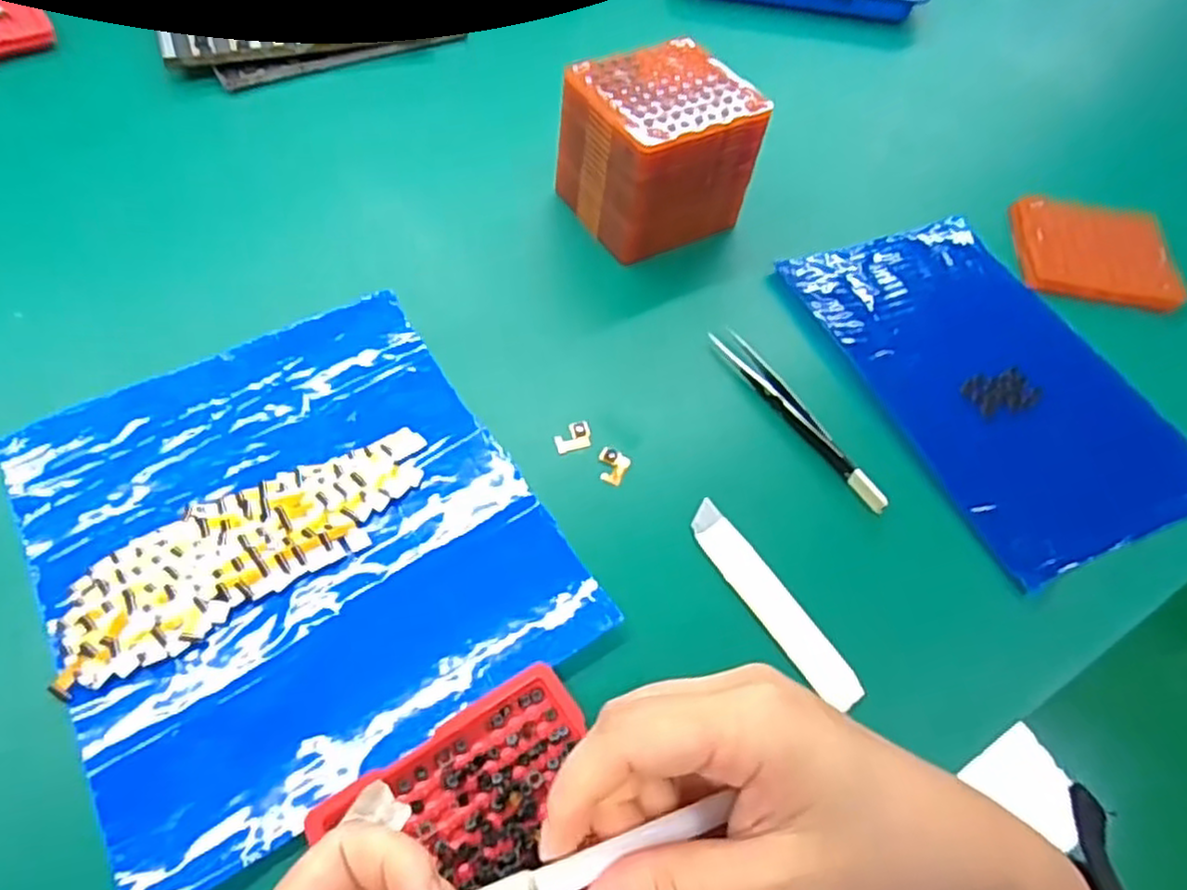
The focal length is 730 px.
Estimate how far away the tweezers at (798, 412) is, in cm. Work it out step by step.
Edges: (711, 332), (885, 509)
Real span across the line of sight: about 12.6 cm
Apparent span = sqrt((885 - 711)^2 + (509 - 332)^2) = 248 px
Distance from the camera = focal length * real span / apparent span = 730 * 12.6 / 248 = 37.1 cm
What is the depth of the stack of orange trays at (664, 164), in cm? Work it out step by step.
Edges: (664, 41), (664, 251)
Real span across the line of sight: about 12.5 cm
Apparent span = 251 - 41 = 210 px
Distance from the camera = focal length * real span / apparent span = 730 * 12.5 / 210 = 43.5 cm
